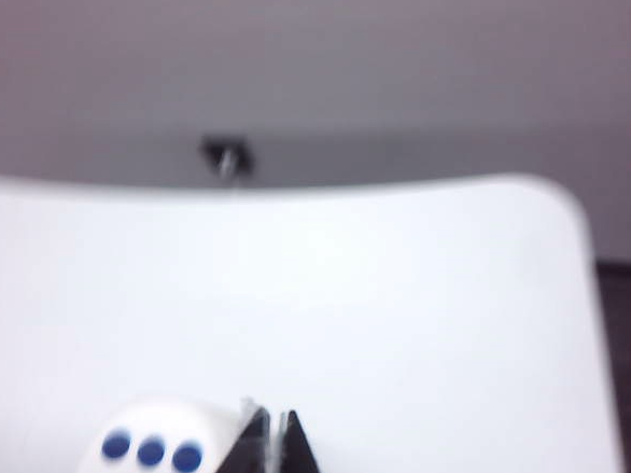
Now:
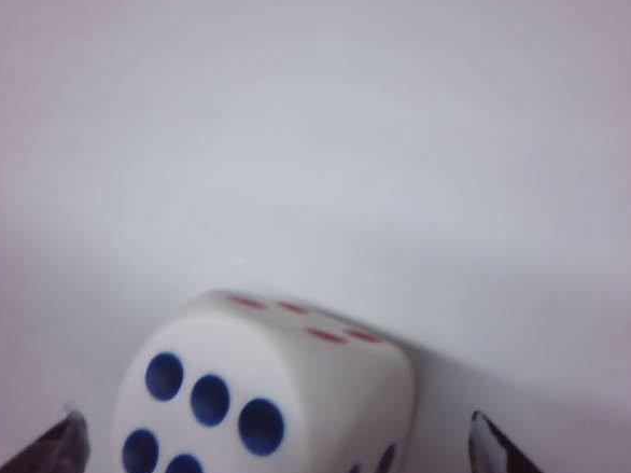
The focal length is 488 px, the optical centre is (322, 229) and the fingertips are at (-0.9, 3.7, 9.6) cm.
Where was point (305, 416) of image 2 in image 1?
[216, 442]
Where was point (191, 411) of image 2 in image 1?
[137, 459]
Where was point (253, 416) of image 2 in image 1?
[182, 452]
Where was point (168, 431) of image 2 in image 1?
out of view
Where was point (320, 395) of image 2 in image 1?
[223, 432]
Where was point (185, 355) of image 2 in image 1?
[132, 426]
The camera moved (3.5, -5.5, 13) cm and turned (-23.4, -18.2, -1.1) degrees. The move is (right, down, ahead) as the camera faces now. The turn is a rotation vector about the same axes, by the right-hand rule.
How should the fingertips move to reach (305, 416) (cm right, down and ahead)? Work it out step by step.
Same point in image 1: (216, 442)
Lens distortion: small
Without the rotation = (216, 442) rotated by (23.4, 18.2, 1.1) degrees = (375, 227)
Parallax in y = 227 - 416 = -189 px
Pixels from centre = 227 - 229 = -2 px
Depth = (focal length * move down - pixels from centre * move ahead) / parallax = (488 * (-5.5) - (-2) * 13) / (-189) = (-2684 - (-26)) / (-189) = -2658 / (-189) = 14.1 cm
Right of the camera = (x - centre x) * depth / focal length = (305 - 322) * 14.1 / 488 = -0.5 cm
Down from the camera = (y - centre y) * depth / focal length = (416 - 229) * 14.1 / 488 = 5.4 cm
Offset = (right, down, depth) - fingertips = (-0.5, 5.4, 14.1) - (-0.9, 3.7, 9.6) = (0.4, 1.7, 4.5) cm
Between the fingers? no
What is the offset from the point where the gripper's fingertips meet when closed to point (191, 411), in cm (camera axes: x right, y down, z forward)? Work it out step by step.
Same point in image 1: (137, 459)
Lens distortion: small
Without the rotation = (137, 459) rotated by (23.4, 18.2, 1.1) degrees = (309, 235)
Parallax in y = 235 - 411 = -176 px
Pixels from centre = 235 - 229 = 6 px
Depth = (focal length * move down - pixels from centre * move ahead) / parallax = (488 * (-5.5) - 6 * 13) / (-176) = (-2684 - 78) / (-176) = -2762 / (-176) = 15.7 cm
Right of the camera = (x - centre x) * depth / focal length = (191 - 322) * 15.7 / 488 = -4.2 cm
Down from the camera = (y - centre y) * depth / focal length = (411 - 229) * 15.7 / 488 = 5.9 cm
Offset = (right, down, depth) - fingertips = (-4.2, 5.9, 15.7) - (-0.9, 3.7, 9.6) = (-3.3, 2.2, 6.1) cm
Between the fingers? no
